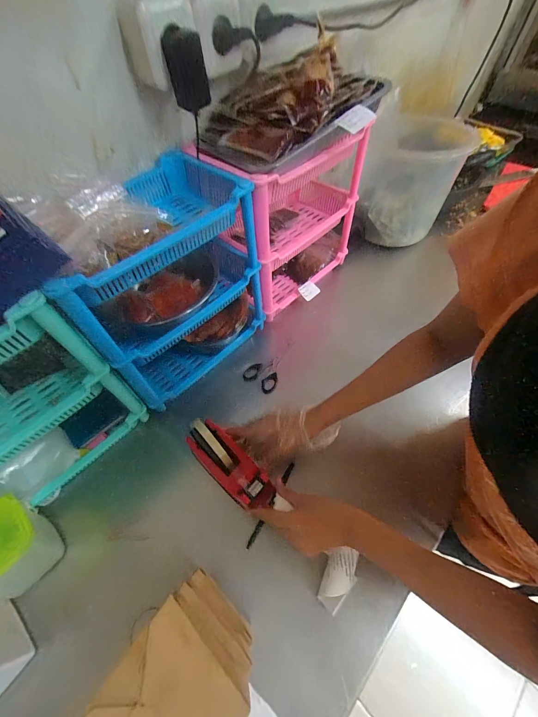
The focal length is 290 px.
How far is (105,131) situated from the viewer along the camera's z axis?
1.332 ft

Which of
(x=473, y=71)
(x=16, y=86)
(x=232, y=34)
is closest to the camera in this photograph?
(x=16, y=86)

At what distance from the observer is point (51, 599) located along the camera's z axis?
0.433m

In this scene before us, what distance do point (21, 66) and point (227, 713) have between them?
65.4cm

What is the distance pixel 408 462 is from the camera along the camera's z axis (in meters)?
0.571

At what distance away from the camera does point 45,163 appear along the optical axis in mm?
371

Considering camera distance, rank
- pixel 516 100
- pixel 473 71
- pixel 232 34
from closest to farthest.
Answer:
1. pixel 232 34
2. pixel 473 71
3. pixel 516 100

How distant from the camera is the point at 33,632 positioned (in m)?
0.395

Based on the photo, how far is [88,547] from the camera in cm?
51.0

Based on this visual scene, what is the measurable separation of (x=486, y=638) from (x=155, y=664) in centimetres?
32.4

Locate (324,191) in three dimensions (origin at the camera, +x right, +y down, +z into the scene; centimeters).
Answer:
(13.5, -40.5, 69.0)

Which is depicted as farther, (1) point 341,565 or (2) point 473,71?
(2) point 473,71

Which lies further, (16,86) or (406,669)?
(406,669)

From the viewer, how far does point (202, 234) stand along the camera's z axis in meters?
0.402

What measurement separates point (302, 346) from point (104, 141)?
55.8 centimetres

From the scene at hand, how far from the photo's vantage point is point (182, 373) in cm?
56.6

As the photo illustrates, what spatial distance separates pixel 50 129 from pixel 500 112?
2.037m

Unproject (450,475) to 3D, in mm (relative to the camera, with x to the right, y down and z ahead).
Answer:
(344, 221, 539)

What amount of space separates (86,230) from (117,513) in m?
0.538

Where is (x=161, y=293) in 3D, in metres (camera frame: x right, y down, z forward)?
(-0.199, -0.121, 0.529)

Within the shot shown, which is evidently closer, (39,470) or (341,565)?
(341,565)

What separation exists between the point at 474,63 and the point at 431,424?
1.426 metres

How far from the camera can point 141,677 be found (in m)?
0.228
